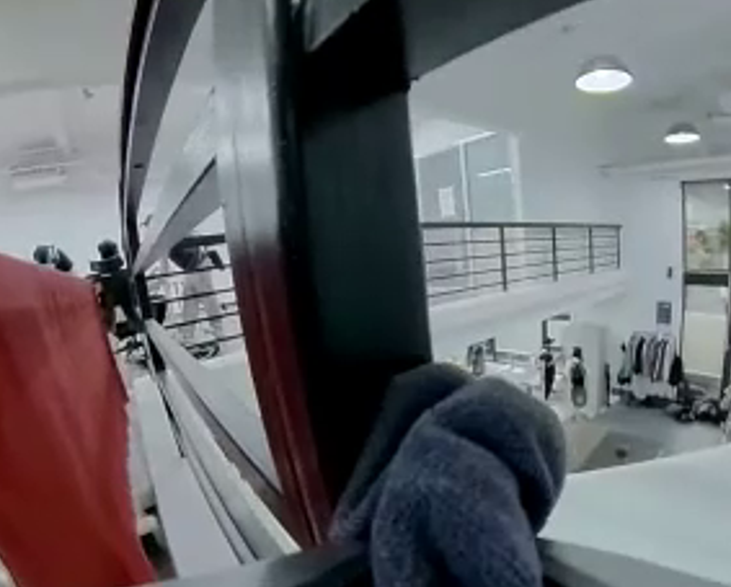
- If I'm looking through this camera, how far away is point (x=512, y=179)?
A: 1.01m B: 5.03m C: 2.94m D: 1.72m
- B: 5.03m
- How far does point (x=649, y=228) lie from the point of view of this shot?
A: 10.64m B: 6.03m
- B: 6.03m
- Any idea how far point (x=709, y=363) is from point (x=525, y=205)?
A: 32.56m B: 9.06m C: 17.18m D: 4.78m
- D: 4.78m
